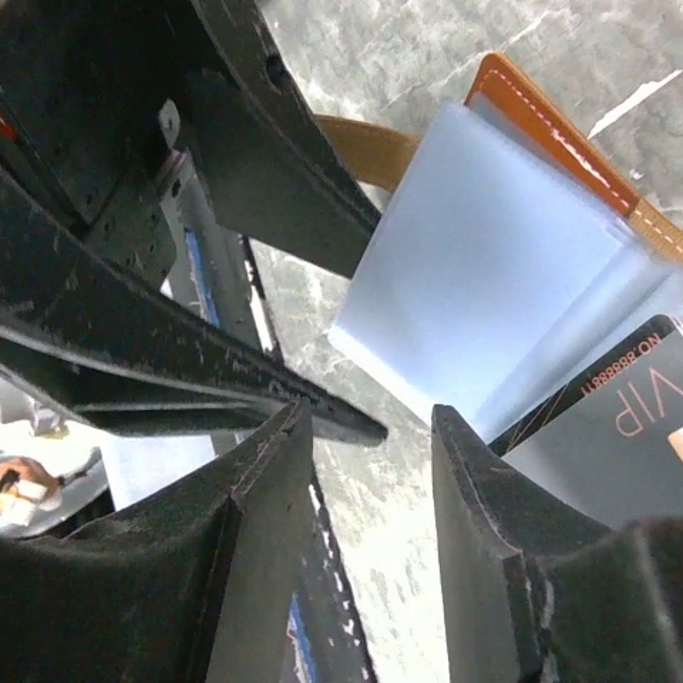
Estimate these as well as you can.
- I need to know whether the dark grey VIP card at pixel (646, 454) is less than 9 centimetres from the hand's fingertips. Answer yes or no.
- yes
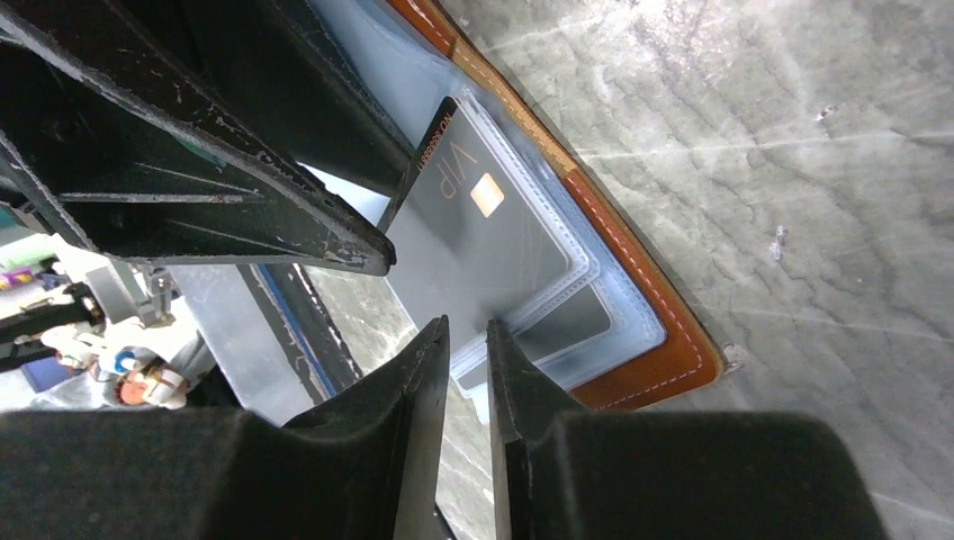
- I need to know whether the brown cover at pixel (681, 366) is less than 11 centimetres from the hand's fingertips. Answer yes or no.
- yes
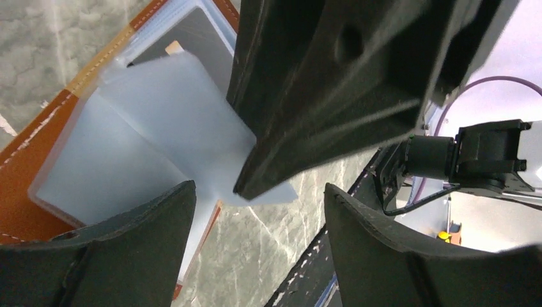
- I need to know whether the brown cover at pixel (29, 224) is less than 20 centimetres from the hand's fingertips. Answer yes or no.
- yes
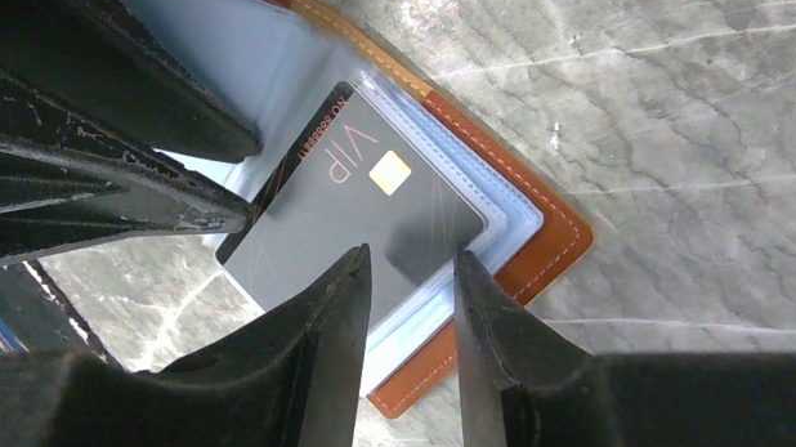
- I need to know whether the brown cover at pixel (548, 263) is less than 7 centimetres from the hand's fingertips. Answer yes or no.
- yes
